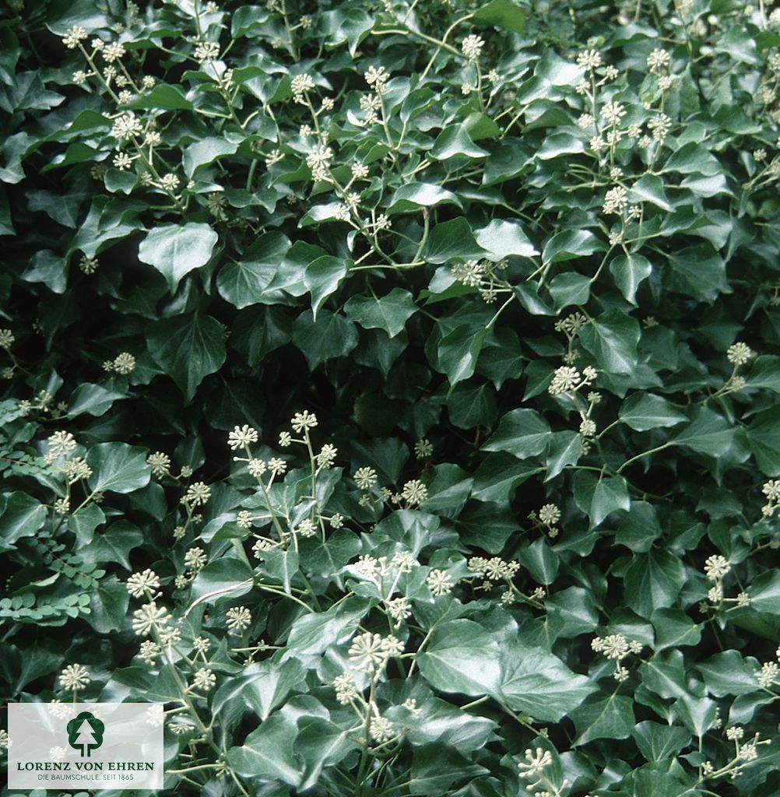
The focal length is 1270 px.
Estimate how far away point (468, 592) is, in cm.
137.8
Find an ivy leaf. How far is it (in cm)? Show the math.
Pixel: (540, 683)
Endpoints: (501, 663), (581, 703)
Size in the image = √((581 − 501)² + (703 − 663)²) = 89 px
Real size ≈ 8.0 cm
Depth = focal length × real size ÷ size in the image = 1270 × 8.0 ÷ 89 = 114.2 cm
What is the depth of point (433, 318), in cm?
136.7
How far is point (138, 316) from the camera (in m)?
1.461
